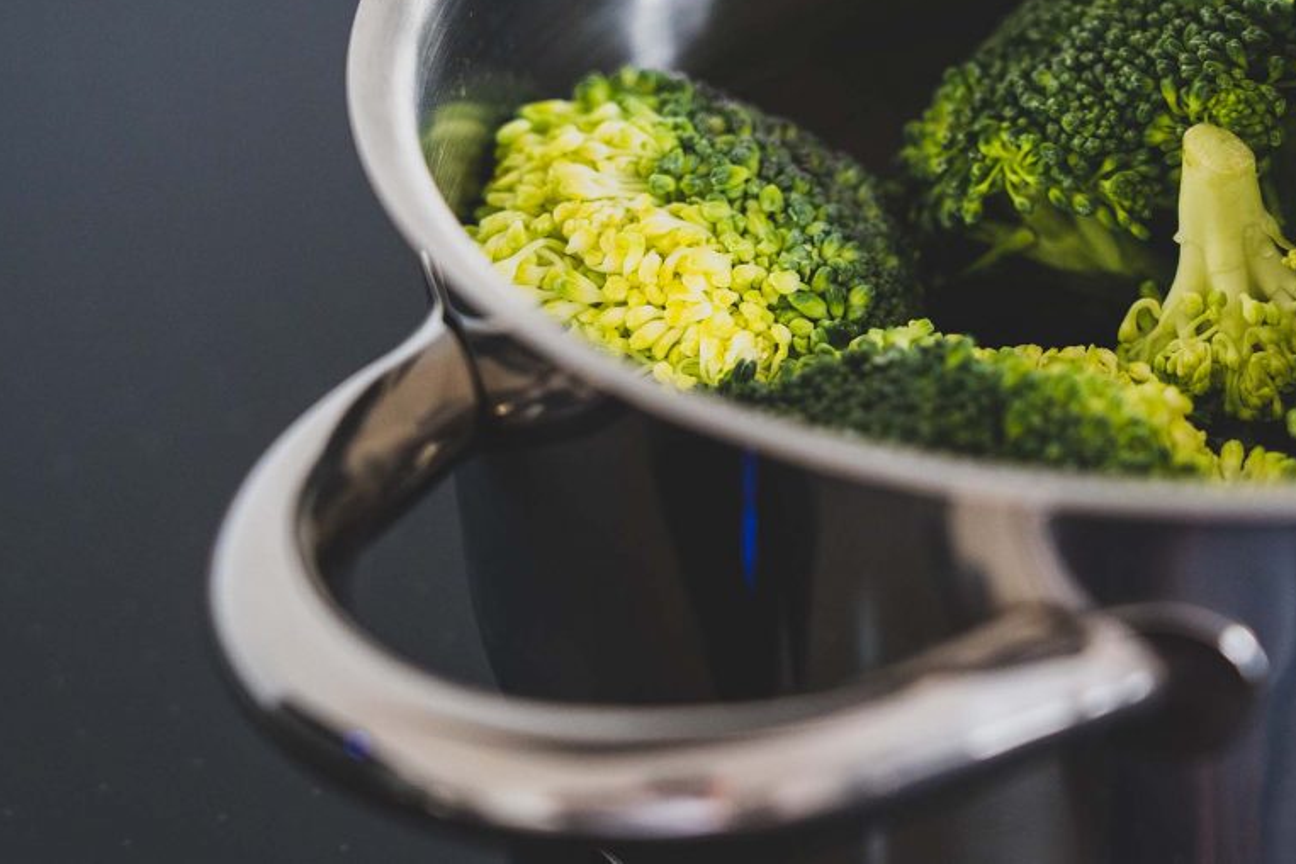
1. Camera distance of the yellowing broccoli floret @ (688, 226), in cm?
Roughly 29.7 cm from the viewpoint.
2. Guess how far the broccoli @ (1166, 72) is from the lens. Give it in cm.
Around 30.3 cm.
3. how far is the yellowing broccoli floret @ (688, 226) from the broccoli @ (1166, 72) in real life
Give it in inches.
The distance is about 2.1 in.
